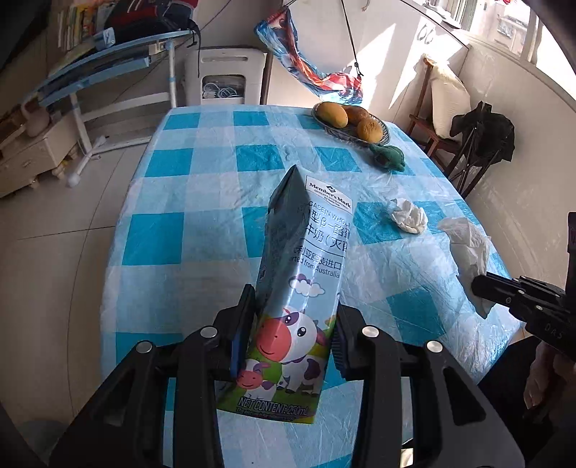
Query: What's the depth to the spot at pixel 288,45?
A. 21.3 centimeters
B. 122.3 centimeters
C. 68.3 centimeters
D. 38.2 centimeters
Result: C. 68.3 centimeters
Query: how far between the spot at pixel 288,45 and the spot at pixel 283,220
A. 321.1 centimeters
B. 96.9 centimeters
C. 176.4 centimeters
Result: B. 96.9 centimeters
Query: Between the spot at pixel 387,94 and the spot at pixel 346,148, how far is it?
A. 106.8 centimeters
B. 222.8 centimeters
C. 51.2 centimeters
Result: A. 106.8 centimeters
Query: How much distance separates the camera from the spot at pixel 301,268?
A. 12.7 centimeters
B. 6.1 centimeters
C. 4.3 centimeters
D. 8.8 centimeters
Result: D. 8.8 centimeters
Query: Quick check: how far is the spot at pixel 301,268 from the spot at pixel 213,79?
A. 442.6 centimeters
B. 107.1 centimeters
C. 52.7 centimeters
D. 217.7 centimeters
Result: B. 107.1 centimeters
Query: Is the camera more than 30 centimeters away from the spot at pixel 392,137?
A. Yes
B. No
Result: A. Yes
Query: Give the depth of the spot at pixel 387,94 relative to the camera.
A. 99.2 centimeters
B. 152.0 centimeters
C. 64.8 centimeters
D. 232.9 centimeters
Result: A. 99.2 centimeters
Query: Please tell me the depth of the spot at pixel 346,148 as seen from the camera.
A. 14.7 centimeters
B. 31.6 centimeters
C. 67.8 centimeters
D. 145.4 centimeters
Result: B. 31.6 centimeters
